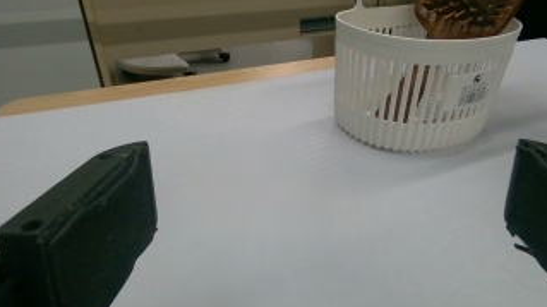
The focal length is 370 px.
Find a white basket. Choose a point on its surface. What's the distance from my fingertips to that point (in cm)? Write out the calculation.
Where the fingertips would meet: at (322, 157), depth ≈ 11.4 cm
White basket: at (391, 62), depth ≈ 28.1 cm
Ahead = object depth - fingertip depth = 28.1 - 11.4 = 16.7 cm
Right of the fingertips ≈ 6.7 cm
Down from the fingertips ≈ -6.0 cm
Straight-line distance = √(ahead² + right² + down²) = √(16.7² + 6.7² + (-6.0)²) = 19.0 cm
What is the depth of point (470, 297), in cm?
19.8
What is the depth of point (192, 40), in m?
1.429
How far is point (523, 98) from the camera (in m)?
0.419
